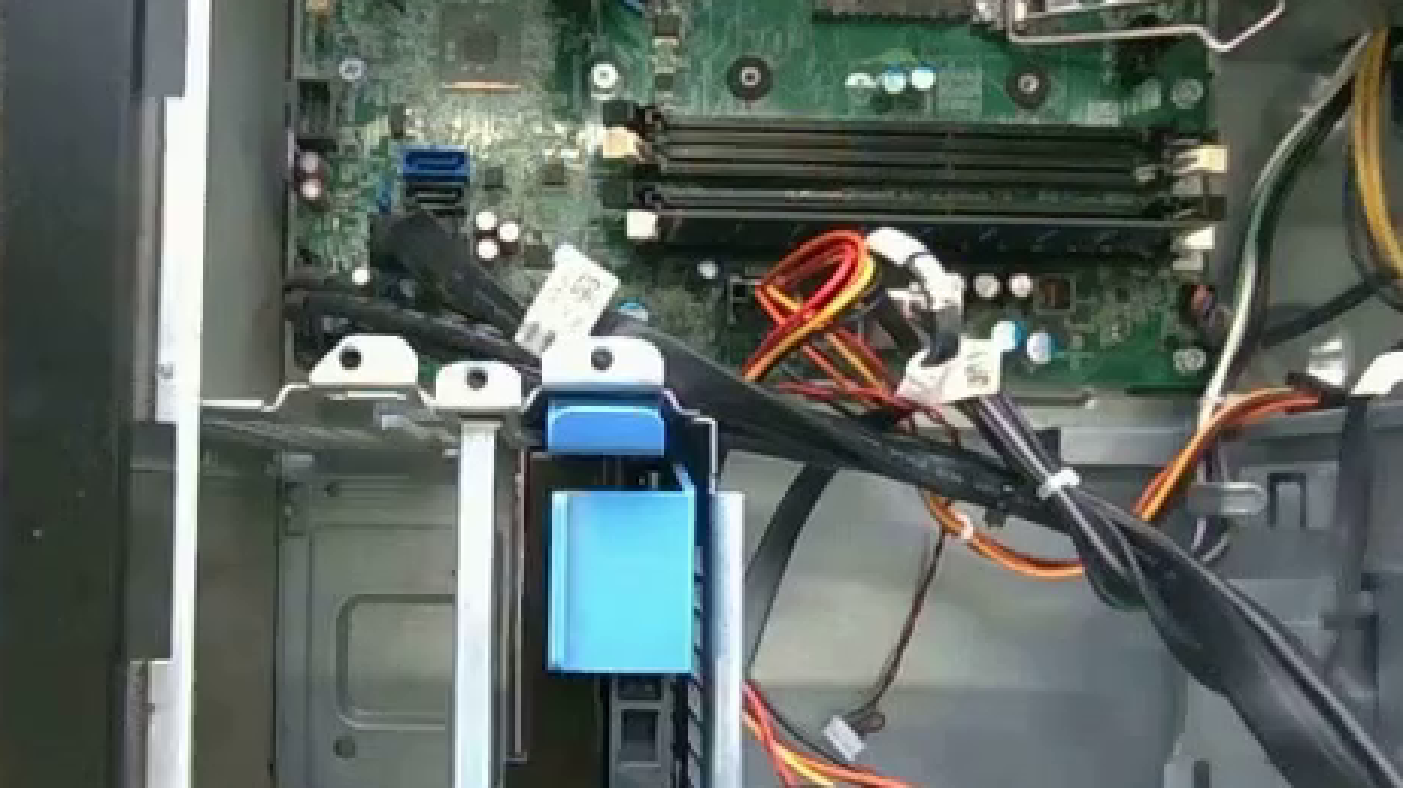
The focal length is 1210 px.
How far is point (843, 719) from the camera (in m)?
0.326
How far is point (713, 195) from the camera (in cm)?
30.7
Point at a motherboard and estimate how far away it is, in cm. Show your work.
Pixel: (646, 7)
Edge pixels: (301, 37), (1210, 58)
Size in pixels = √((1210 - 301)² + (58 - 37)²) = 909 px
Real size ≈ 24.2 cm
Depth = focal length × real size / size in pixels = 1210 × 24.2 / 909 = 32.2 cm
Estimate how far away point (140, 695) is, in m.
0.160
